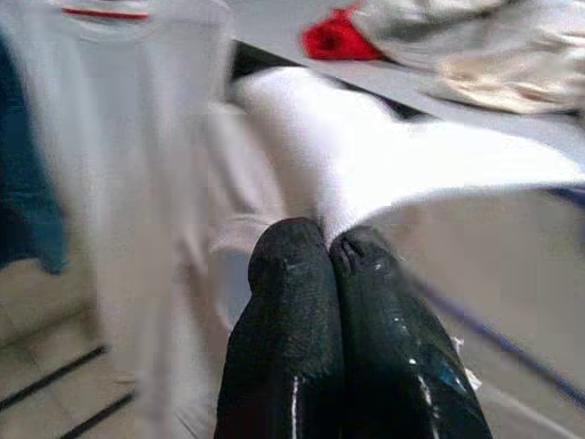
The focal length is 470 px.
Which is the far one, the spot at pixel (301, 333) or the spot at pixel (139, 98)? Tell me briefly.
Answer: the spot at pixel (139, 98)
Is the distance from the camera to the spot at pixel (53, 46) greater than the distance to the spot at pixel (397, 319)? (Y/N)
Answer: Y
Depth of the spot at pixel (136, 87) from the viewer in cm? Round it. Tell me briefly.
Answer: I'd estimate 64 cm.
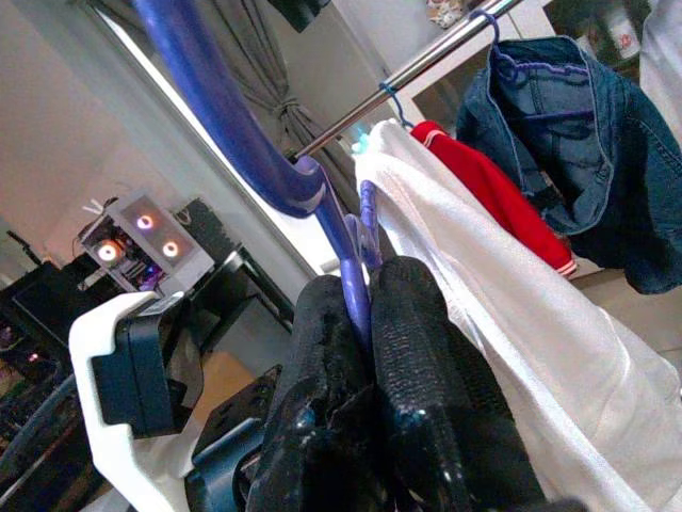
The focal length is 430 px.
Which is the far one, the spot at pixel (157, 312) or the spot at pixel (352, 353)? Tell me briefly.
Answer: the spot at pixel (157, 312)
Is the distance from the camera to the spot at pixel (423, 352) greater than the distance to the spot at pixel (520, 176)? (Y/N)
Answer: N
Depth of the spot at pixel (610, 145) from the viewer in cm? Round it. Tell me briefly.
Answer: I'd estimate 58 cm.
